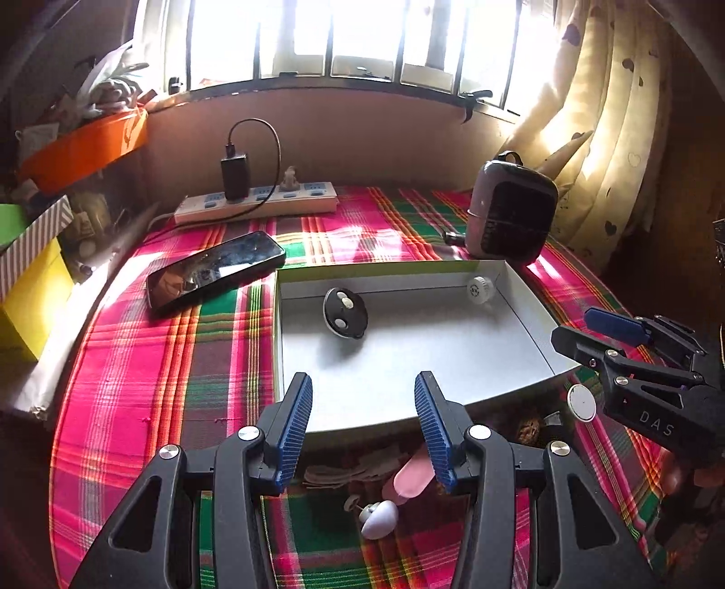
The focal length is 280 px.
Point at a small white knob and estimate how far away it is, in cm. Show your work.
Location: (480, 289)
Edge pixels: (481, 276), (481, 305)
Size in pixels = 305 - 276 = 29 px
Physical size ≈ 2.9 cm
Depth = focal length · physical size / size in pixels = 280 · 2.9 / 29 = 28.0 cm
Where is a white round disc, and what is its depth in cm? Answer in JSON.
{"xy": [582, 402], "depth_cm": 15.9}
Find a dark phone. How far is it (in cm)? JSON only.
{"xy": [215, 270], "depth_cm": 26.3}
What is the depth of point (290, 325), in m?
0.230
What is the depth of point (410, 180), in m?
0.557
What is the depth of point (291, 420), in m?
0.085
